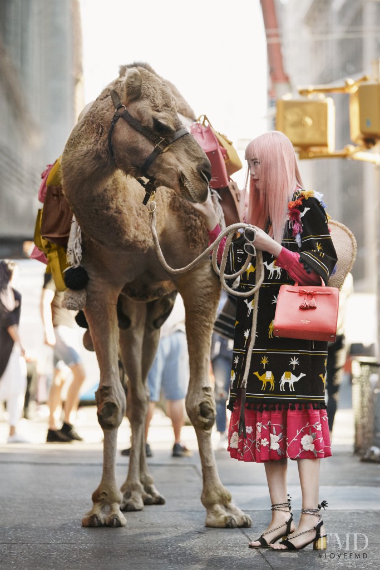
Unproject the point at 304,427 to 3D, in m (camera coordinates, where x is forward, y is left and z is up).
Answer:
(8.16, -0.55, -0.69)

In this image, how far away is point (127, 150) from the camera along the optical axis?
874 centimetres

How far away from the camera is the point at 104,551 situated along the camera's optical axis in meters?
8.10

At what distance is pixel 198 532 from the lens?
358 inches

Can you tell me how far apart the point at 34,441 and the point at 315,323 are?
38.8 ft

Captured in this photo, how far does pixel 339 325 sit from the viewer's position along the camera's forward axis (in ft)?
54.1

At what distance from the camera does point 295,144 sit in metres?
20.0

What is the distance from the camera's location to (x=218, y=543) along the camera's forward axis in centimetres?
852

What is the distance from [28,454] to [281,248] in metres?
9.07

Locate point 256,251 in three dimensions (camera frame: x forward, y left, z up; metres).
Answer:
(8.21, -0.32, 0.16)

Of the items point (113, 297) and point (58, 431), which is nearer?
point (113, 297)

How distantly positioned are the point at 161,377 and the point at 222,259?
9.64 metres

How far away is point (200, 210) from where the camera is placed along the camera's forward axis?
9000mm

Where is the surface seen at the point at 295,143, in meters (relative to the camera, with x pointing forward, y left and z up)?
(20.09, -1.25, 1.68)

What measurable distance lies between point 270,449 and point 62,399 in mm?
17386

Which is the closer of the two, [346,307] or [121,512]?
[121,512]

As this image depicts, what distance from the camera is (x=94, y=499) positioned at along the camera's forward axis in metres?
9.78

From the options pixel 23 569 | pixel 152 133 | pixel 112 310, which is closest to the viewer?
pixel 23 569

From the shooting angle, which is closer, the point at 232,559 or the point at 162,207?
the point at 232,559

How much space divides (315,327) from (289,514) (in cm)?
103

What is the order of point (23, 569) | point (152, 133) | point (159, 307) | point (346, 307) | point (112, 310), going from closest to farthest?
point (23, 569)
point (152, 133)
point (112, 310)
point (159, 307)
point (346, 307)

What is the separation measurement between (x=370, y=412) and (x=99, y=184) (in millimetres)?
8218

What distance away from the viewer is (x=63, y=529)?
9297 millimetres
